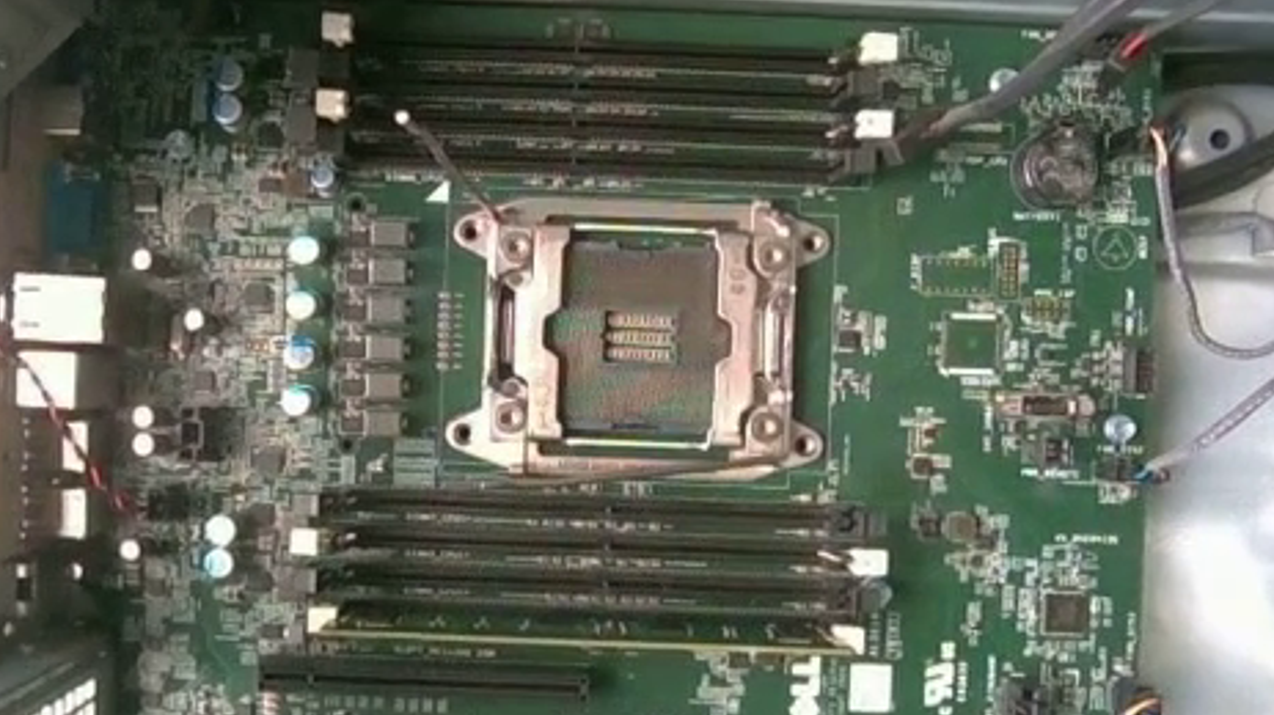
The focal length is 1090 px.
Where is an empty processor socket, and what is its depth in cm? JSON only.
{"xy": [634, 342], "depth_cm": 30.0}
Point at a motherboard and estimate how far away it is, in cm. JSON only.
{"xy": [967, 435], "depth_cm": 30.2}
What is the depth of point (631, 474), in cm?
30.1
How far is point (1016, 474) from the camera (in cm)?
30.2
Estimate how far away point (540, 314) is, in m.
0.30
